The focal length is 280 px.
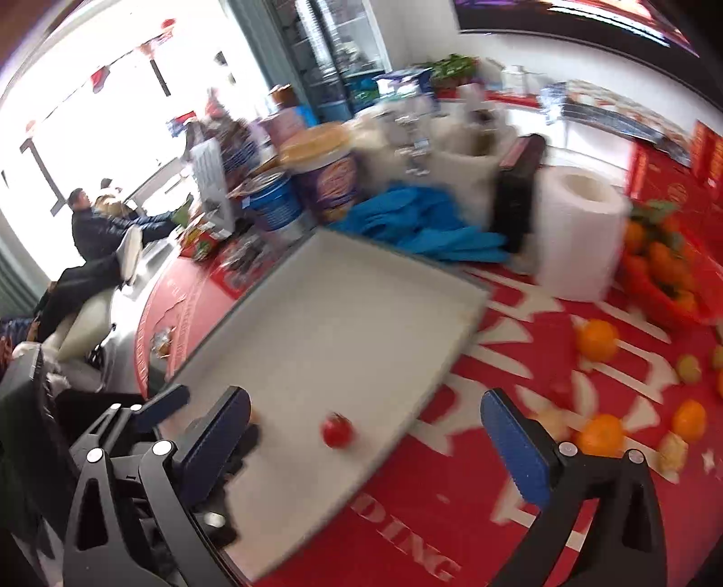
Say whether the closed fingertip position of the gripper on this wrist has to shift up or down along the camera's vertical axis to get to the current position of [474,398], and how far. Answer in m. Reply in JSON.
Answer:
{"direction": "down", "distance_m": 0.030}

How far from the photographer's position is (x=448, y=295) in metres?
0.229

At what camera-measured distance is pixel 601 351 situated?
0.151 meters

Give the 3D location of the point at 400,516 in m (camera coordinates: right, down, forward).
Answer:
(0.024, 0.140, 0.148)

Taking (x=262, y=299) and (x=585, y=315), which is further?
(x=262, y=299)

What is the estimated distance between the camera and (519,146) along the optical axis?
0.228 m

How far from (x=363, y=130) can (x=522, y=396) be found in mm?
347

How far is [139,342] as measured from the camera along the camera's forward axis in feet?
1.616

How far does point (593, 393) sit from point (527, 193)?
0.174 metres

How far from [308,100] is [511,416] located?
2720 millimetres

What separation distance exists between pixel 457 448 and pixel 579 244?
177mm

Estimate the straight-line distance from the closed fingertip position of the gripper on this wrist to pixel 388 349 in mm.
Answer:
102

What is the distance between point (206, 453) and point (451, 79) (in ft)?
6.394

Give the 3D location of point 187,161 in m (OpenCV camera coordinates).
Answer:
(-0.299, -0.249, 0.354)

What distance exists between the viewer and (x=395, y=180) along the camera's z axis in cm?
27.8

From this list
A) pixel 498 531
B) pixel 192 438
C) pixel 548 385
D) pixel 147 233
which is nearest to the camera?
pixel 192 438

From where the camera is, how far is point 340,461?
18.1 cm

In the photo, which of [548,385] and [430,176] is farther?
[430,176]

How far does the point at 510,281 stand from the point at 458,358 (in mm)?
96

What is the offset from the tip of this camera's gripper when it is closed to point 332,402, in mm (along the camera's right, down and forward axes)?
(-26, 38, 84)

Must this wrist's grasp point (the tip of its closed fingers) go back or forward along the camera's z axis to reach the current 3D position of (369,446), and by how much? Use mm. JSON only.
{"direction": "forward", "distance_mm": 55}

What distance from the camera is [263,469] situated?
18.8cm

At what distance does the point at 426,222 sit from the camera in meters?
0.267

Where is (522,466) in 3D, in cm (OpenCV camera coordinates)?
(5.1, 5.1, 6.9)

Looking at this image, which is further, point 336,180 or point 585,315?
point 336,180

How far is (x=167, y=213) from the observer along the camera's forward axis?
1828 mm

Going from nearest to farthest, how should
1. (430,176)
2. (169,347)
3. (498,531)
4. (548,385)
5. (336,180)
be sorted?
(498,531) → (548,385) → (430,176) → (336,180) → (169,347)
